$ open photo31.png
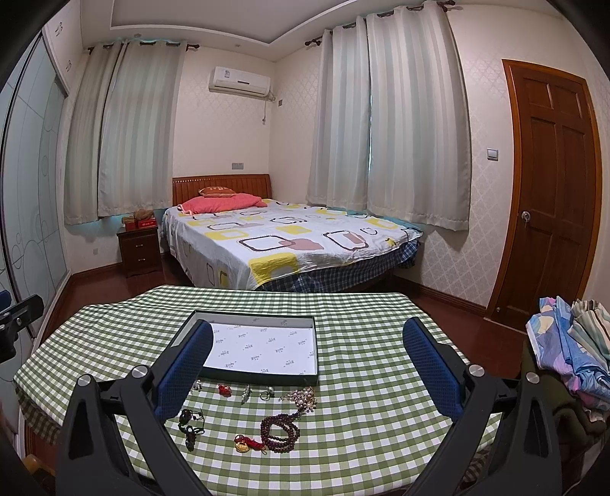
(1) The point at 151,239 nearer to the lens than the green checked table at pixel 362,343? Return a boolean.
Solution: False
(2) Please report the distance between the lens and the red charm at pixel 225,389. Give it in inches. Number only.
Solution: 14.4
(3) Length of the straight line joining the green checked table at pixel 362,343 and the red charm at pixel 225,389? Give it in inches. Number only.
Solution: 13.2
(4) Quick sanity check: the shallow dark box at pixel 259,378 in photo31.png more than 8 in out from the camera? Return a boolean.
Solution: True
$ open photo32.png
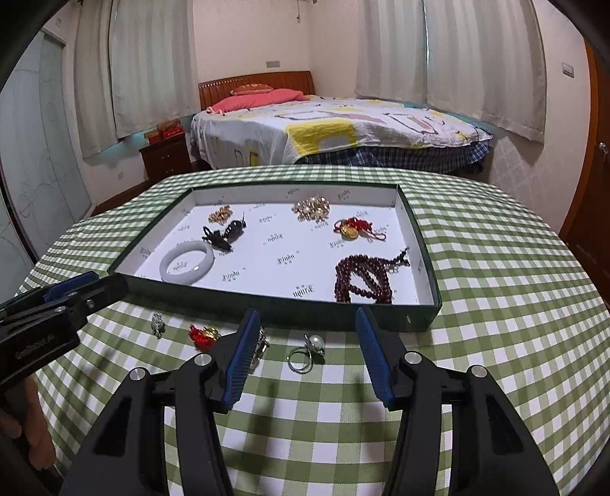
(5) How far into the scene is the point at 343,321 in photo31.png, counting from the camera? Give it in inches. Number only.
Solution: 25.1
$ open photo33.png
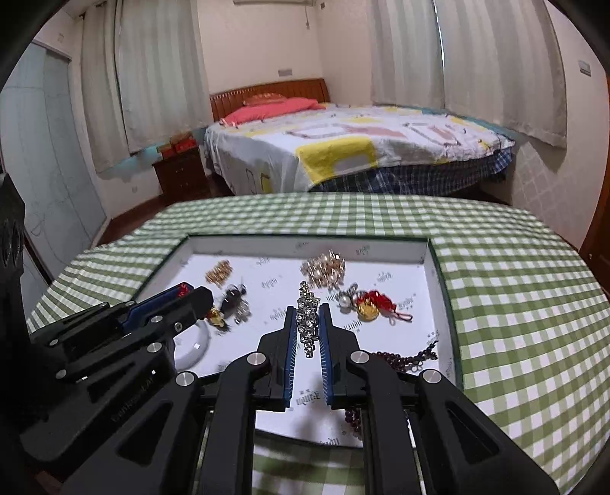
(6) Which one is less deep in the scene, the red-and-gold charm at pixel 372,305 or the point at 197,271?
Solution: red-and-gold charm at pixel 372,305
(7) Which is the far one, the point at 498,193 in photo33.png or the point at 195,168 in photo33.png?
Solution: point at 195,168 in photo33.png
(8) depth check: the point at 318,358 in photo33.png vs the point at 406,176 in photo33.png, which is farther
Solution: point at 406,176 in photo33.png
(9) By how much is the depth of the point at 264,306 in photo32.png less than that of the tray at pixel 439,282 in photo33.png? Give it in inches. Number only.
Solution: 1.1
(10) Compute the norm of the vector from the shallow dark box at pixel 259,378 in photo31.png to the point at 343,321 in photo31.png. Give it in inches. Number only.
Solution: 12.4
